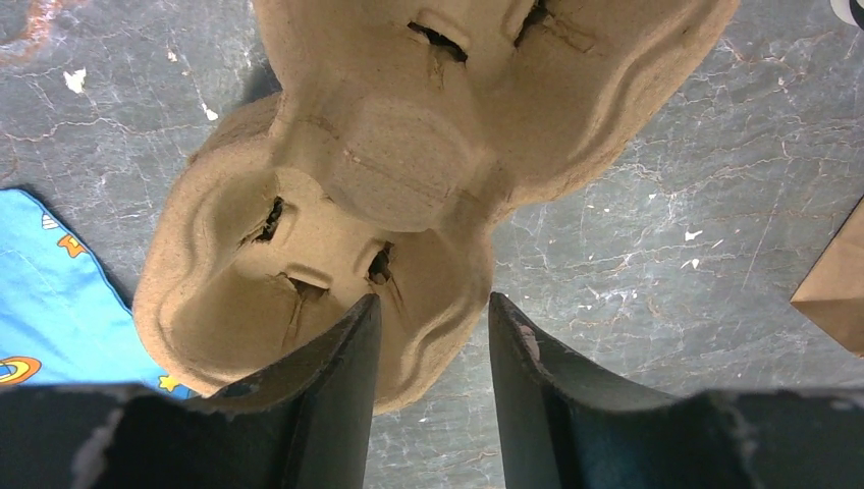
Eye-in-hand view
[request] Camera view: the blue patterned cloth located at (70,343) left or right of the gripper? Reply in plain English.
[reply] To reach the blue patterned cloth, the hand has to go left.
[request] How far am I from the tan pulp cup carrier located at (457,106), measured at the fingertips (mm)? Reply in plain English.
[reply] From the end effector fingertips to the tan pulp cup carrier it is 63 millimetres.
[request] gripper pushed 50 millimetres where it points... still short of the brown paper bag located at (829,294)? Write 1 for yes and 0 for no.
[reply] 1
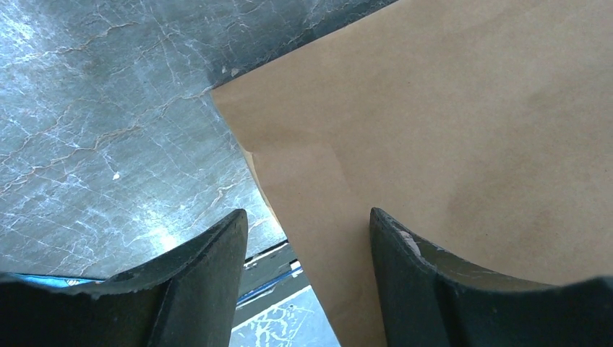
[request] Camera view: the brown paper bag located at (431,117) left or right of the gripper? Reply in plain English.
[reply] To reach the brown paper bag, the hand has to go right.
[request] gripper pushed 40 millimetres where it points... still short of the brown paper bag? Write 1 for yes and 0 for no.
[reply] 1
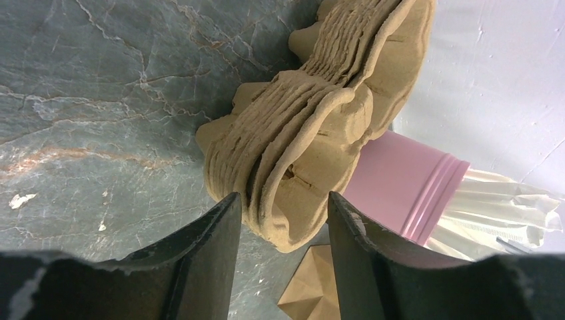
[request] Camera view: the brown paper bag located at (308,299) left or right of the gripper? Reply in plain English.
[reply] To reach the brown paper bag located at (308,299), the hand has to go right.
[request] gripper pushed 9 millimetres where it points... still short of the tan pulp cup carrier? Write 1 for yes and 0 for no.
[reply] 1
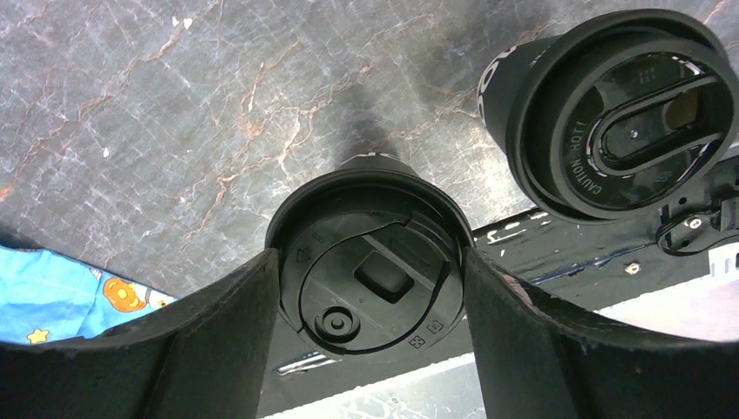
[request] Camera view: the blue patterned cloth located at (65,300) left or right of the gripper? Reply in plain English.
[reply] To reach the blue patterned cloth, the hand has to go left.
[request] gripper pushed 100 millimetres where it points... still short of the blue patterned cloth? Write 1 for yes and 0 for no.
[reply] 0
